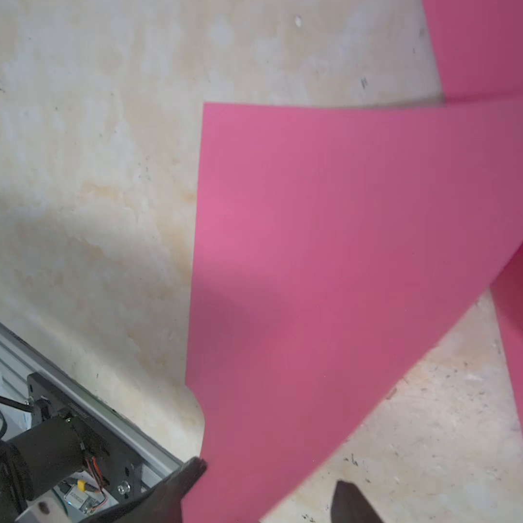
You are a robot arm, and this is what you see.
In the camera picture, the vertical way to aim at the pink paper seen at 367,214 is up.
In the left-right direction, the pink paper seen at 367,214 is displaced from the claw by 5 cm right.
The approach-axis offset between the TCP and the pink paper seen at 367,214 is 10 cm.
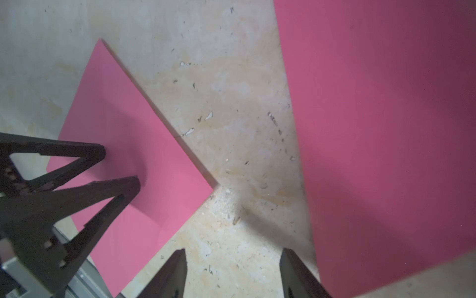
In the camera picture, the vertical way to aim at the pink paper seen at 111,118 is up.
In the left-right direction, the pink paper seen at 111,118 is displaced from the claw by 13 cm left.
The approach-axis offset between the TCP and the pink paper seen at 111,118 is 10 cm.
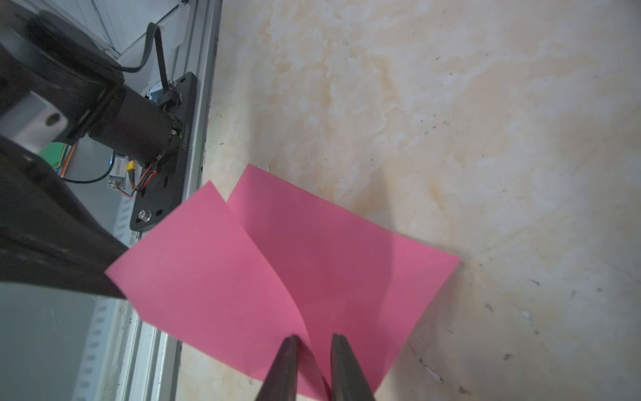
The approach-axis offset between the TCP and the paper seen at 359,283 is 4 cm.
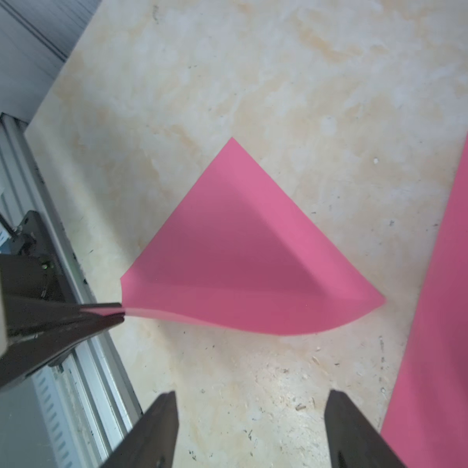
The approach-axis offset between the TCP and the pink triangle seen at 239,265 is 14 cm.
